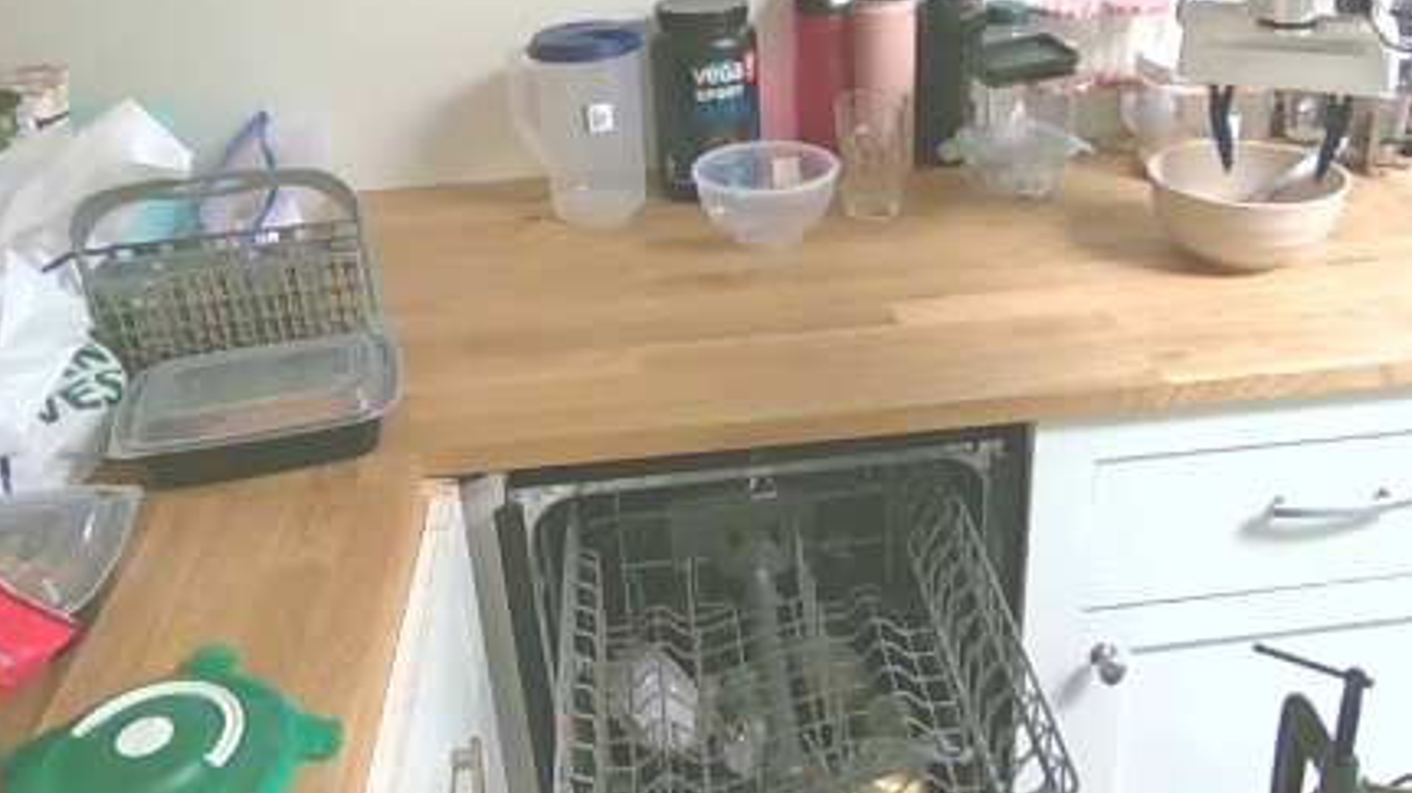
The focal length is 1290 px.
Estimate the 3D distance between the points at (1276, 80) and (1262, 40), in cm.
4.0
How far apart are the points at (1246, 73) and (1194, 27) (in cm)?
6.7
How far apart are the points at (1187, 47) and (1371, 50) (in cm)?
16.2
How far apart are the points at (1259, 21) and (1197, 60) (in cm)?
6.9
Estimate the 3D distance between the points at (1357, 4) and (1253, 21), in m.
0.094
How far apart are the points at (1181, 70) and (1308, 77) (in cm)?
11.7
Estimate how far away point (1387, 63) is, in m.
1.188
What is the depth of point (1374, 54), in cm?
119.3
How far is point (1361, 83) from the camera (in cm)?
120.9
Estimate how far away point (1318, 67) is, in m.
1.223
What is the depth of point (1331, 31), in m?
1.196
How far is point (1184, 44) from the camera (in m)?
1.277
